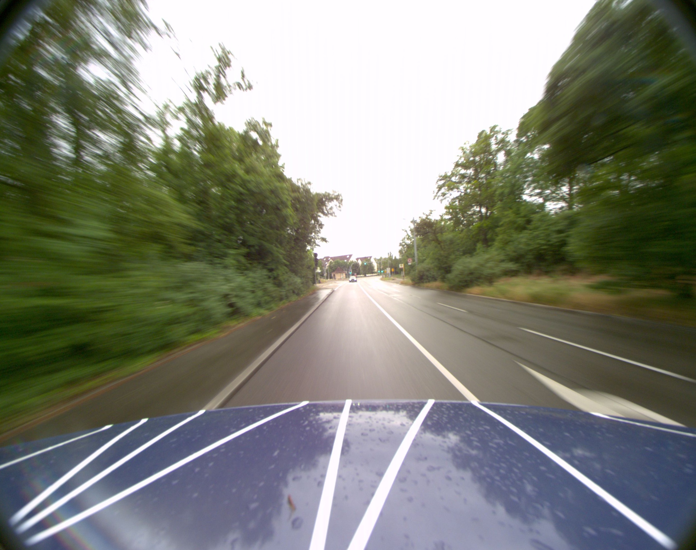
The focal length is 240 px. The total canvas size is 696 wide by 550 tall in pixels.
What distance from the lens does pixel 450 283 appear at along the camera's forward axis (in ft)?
61.0

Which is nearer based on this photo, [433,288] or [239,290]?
[239,290]

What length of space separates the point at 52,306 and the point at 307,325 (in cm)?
581

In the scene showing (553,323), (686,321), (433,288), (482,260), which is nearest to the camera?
(686,321)

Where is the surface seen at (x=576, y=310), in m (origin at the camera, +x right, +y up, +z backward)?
(7.83, -1.14, -8.44)

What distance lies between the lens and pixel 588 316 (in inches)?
304

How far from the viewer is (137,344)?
4.28 m

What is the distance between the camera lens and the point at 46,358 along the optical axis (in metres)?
3.31

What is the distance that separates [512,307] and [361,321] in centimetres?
745

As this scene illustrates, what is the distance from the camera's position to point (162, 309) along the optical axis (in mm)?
5794

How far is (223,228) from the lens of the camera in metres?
10.9

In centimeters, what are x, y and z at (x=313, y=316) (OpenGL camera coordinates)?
(-151, -164, -1030)

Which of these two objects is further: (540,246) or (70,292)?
(540,246)

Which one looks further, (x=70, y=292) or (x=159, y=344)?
(x=159, y=344)

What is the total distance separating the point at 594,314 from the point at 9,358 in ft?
41.8

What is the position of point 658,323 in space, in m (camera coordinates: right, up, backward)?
(7.88, -1.16, -6.23)

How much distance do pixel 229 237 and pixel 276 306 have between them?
392 centimetres

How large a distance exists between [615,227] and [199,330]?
1142 centimetres

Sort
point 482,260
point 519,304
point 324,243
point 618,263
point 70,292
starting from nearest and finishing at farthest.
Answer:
point 70,292, point 618,263, point 519,304, point 482,260, point 324,243

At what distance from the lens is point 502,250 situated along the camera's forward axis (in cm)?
2366

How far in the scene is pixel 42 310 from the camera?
362 cm

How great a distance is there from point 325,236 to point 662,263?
22670 mm

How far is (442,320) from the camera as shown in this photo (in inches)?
330
